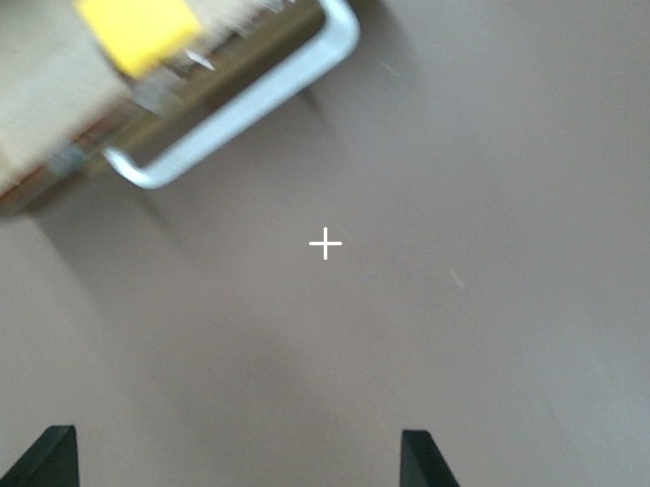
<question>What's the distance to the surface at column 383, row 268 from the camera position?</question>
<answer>Roughly 0.494 m.</answer>
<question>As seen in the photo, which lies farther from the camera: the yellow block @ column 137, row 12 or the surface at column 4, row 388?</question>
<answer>The surface at column 4, row 388.</answer>
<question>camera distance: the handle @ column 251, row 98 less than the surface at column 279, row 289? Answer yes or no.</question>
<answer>Yes.</answer>
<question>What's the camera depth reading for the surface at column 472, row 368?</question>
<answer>Roughly 0.506 m.</answer>
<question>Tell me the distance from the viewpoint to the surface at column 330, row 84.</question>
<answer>Roughly 0.473 m.</answer>
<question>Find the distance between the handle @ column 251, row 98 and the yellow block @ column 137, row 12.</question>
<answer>Roughly 0.082 m.</answer>
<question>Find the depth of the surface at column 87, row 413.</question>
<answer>Roughly 0.509 m.</answer>
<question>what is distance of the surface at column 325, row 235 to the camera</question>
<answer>Roughly 0.489 m.</answer>
